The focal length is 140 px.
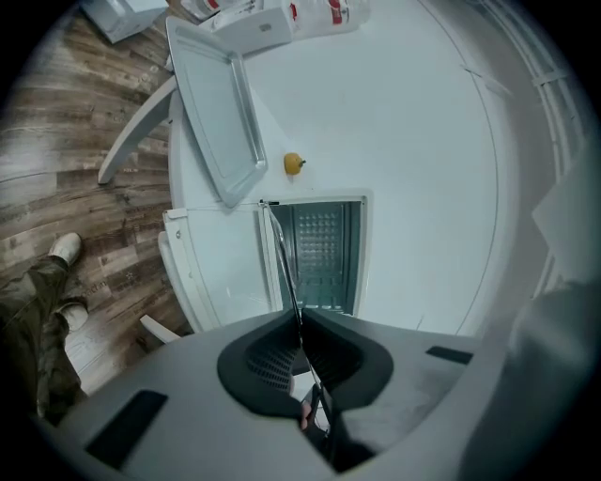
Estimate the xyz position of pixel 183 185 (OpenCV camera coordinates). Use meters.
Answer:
(-0.144, -0.069, 0.142)

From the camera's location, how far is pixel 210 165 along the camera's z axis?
0.566 ft

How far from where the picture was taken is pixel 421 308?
0.74 meters

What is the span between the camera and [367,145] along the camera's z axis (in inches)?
22.54

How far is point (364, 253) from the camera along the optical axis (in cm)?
30.8

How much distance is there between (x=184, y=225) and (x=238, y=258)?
4.92 inches

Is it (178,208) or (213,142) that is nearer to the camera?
(178,208)

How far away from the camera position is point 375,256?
712 millimetres

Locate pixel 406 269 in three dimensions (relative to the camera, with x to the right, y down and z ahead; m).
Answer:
(0.617, 0.166, 0.698)

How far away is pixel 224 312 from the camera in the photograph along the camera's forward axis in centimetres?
21.0

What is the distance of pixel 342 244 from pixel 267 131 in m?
0.49

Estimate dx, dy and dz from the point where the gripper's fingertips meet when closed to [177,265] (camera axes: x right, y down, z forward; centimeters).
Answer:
(-15.2, -2.4, 2.8)

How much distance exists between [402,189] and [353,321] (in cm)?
77.2

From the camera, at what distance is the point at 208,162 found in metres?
0.16

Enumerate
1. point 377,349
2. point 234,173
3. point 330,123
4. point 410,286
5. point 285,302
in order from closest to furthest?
point 377,349
point 234,173
point 285,302
point 330,123
point 410,286

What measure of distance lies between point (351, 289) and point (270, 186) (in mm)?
398

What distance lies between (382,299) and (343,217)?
63.3 centimetres

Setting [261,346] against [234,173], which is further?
[234,173]

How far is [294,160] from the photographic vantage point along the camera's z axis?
552 mm

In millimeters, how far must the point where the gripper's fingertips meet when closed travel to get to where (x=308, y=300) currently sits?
376

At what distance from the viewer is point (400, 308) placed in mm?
769

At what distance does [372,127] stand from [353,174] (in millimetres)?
269

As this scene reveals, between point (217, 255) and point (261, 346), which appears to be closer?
point (261, 346)

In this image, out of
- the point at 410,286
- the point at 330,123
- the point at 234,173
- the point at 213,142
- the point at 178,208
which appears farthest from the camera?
the point at 410,286

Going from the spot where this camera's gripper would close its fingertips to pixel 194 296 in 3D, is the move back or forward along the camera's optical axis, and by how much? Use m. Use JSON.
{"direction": "forward", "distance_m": 0.048}

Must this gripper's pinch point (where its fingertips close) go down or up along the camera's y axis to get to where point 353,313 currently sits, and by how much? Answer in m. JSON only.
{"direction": "down", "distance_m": 0.156}

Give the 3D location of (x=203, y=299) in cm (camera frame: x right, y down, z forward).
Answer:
(-13.6, 8.3, 17.0)
